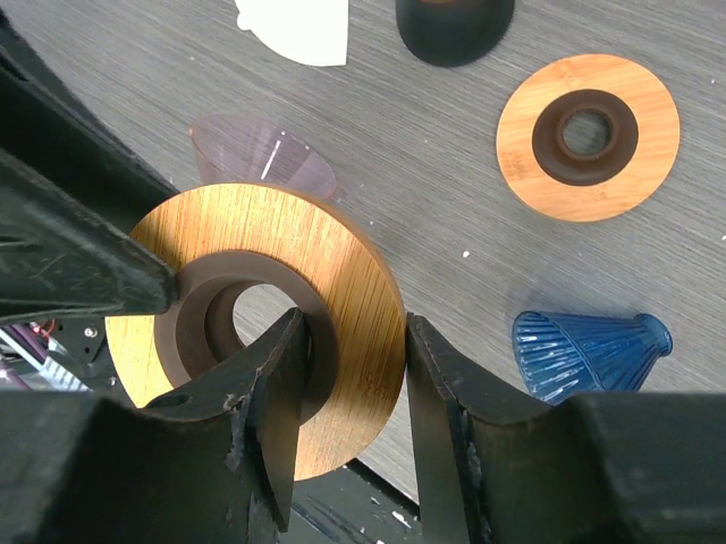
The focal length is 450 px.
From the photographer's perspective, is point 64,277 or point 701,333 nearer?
point 64,277

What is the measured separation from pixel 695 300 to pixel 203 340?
32.0 cm

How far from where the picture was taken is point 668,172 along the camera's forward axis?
12.11 inches

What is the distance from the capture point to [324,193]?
37.5 cm

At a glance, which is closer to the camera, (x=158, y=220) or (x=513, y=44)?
(x=158, y=220)

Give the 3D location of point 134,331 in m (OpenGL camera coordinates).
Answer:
(-0.075, -0.019, -0.143)

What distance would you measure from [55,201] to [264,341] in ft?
0.21

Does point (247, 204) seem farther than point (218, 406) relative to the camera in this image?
Yes

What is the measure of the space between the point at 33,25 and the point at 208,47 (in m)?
0.22

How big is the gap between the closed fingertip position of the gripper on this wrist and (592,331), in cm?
18.1

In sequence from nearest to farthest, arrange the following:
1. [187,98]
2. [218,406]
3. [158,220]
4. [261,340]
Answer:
[218,406]
[261,340]
[158,220]
[187,98]

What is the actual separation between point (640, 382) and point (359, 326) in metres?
0.23

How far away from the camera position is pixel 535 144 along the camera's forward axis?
0.32 metres

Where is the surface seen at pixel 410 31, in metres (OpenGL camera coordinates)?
(0.034, 0.179, -0.327)

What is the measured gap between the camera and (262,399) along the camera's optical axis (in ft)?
0.27

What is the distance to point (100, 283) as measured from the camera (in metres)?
0.12

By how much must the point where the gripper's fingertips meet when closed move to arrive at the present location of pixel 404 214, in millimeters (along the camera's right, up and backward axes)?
(35, 64, -209)

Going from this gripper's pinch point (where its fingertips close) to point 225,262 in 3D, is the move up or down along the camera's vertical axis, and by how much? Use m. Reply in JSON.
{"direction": "up", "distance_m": 0.021}

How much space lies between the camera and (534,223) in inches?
13.04

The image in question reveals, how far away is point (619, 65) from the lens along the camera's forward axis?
1.002 feet

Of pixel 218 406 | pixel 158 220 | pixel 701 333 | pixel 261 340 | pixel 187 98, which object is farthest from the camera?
pixel 187 98

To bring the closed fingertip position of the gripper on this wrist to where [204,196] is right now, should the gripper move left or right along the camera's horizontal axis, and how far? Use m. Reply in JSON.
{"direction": "left", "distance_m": 0.044}

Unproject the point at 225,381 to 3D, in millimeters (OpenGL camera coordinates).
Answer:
(-27, -21, -85)

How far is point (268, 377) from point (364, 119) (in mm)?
317

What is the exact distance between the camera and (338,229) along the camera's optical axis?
125mm

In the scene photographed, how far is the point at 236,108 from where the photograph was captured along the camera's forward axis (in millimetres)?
402

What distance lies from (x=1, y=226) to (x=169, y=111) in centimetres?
35.6
